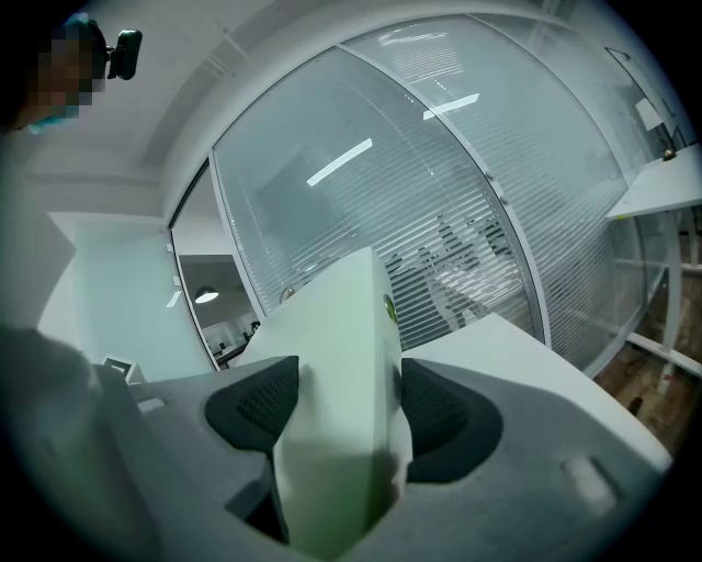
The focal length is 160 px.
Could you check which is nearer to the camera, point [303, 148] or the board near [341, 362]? The board near [341, 362]
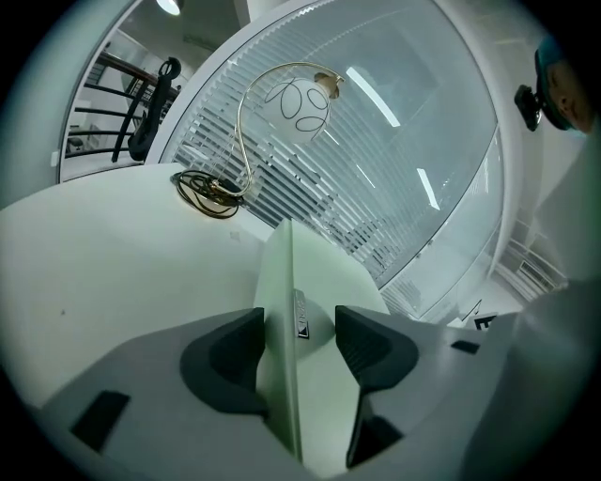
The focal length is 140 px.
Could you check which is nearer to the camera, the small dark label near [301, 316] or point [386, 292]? The small dark label near [301, 316]
